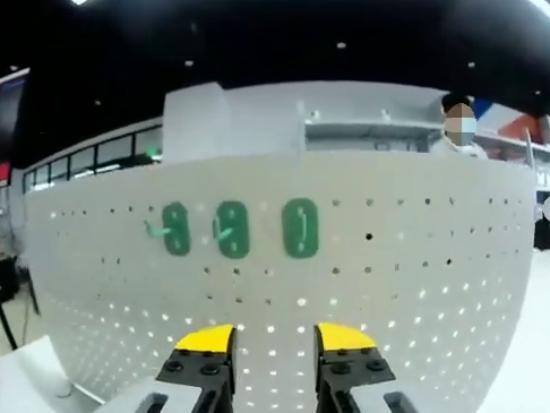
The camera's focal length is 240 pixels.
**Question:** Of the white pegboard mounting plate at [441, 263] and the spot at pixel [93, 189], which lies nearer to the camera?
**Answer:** white pegboard mounting plate at [441, 263]

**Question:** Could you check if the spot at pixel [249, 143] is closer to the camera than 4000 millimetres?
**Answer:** yep

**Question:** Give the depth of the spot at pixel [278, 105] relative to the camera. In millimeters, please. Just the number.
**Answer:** 2699

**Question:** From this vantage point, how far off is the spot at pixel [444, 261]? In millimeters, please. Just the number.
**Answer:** 163

